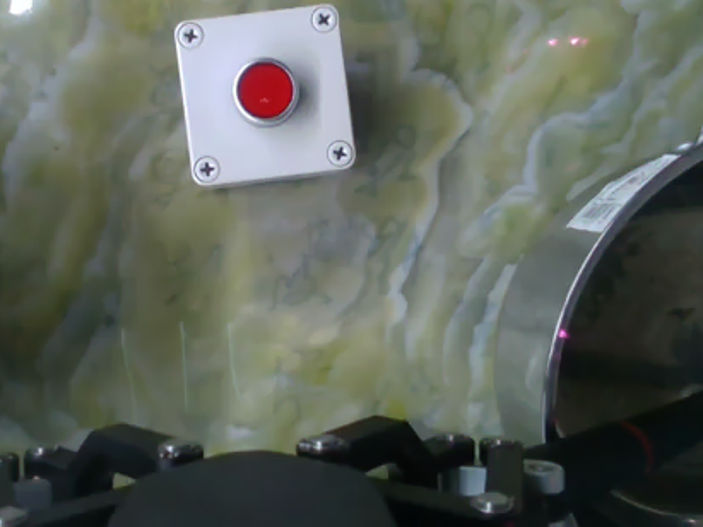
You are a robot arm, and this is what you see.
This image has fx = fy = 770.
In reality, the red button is 25 mm wide.
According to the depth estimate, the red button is 330 mm from the camera.
